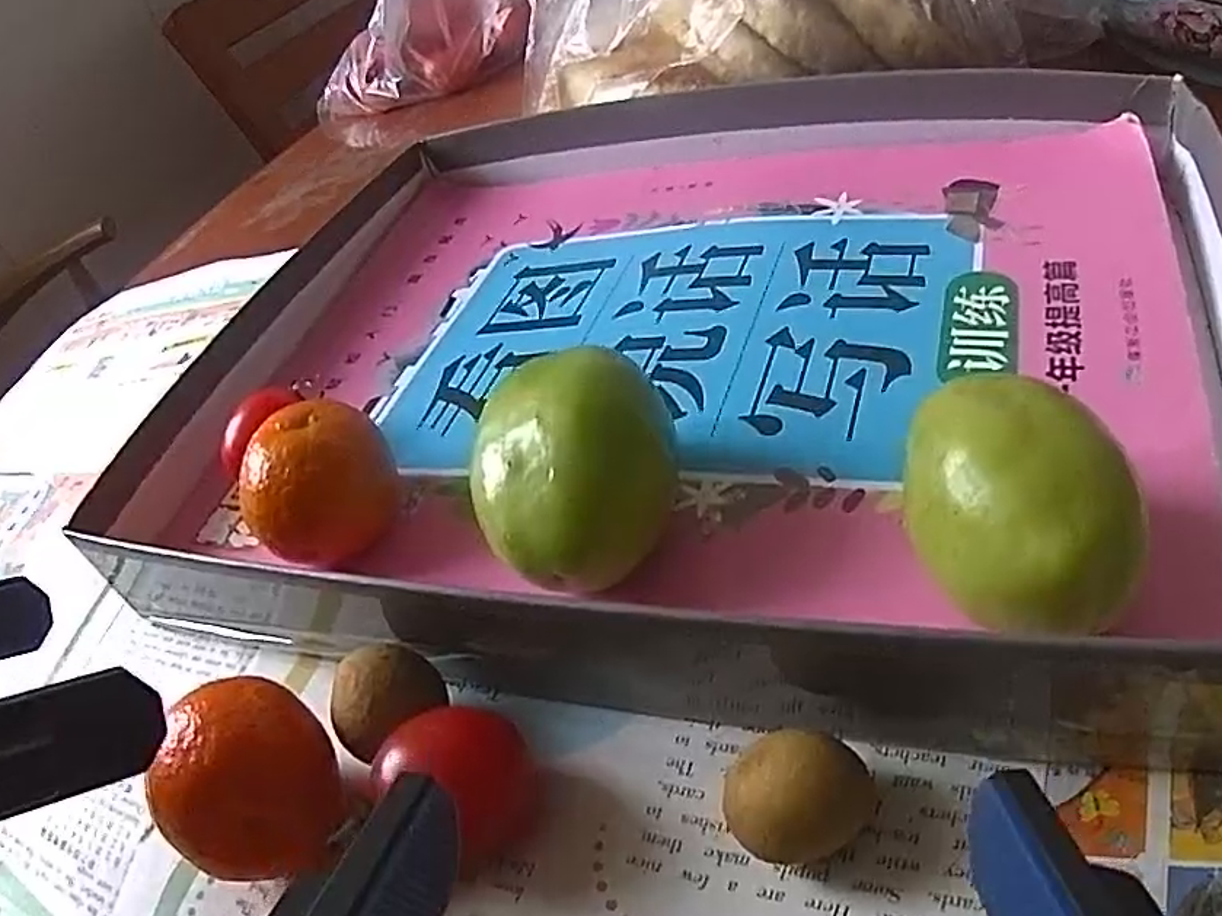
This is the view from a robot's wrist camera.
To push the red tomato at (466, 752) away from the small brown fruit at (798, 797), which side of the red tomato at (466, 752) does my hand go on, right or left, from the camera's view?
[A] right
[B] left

A

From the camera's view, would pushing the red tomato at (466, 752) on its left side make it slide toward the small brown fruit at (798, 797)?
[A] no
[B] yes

B

